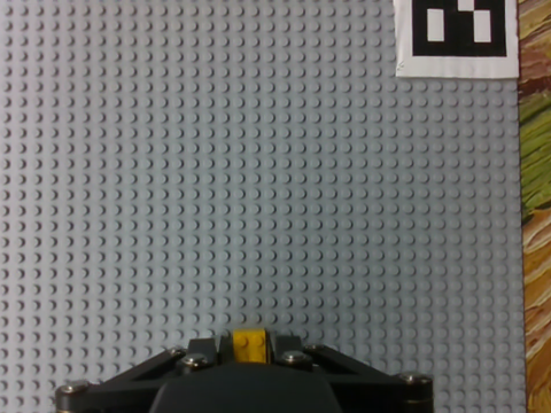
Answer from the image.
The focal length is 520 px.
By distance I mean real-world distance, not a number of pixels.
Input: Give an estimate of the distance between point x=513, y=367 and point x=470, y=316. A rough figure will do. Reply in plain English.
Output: approx 0.03 m
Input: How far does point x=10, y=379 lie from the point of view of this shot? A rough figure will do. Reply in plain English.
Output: 0.26 m, roughly.
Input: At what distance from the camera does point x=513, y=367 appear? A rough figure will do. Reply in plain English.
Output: 0.27 m from the camera.
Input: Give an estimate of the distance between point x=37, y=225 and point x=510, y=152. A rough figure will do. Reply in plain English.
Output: Roughly 0.25 m.
